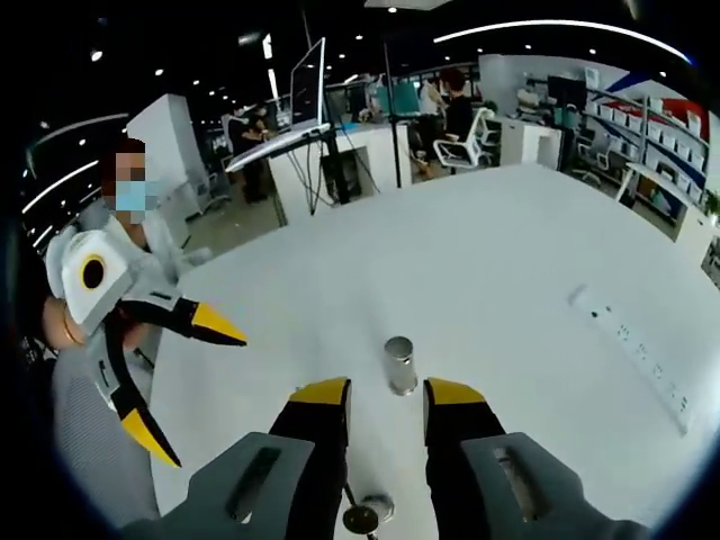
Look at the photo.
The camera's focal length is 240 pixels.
the spot at (324, 200) observed depth:
6 feet
the spot at (415, 95) observed depth:
4 feet
the spot at (183, 192) observed depth:
8 feet
the spot at (217, 223) observed depth:
9 feet
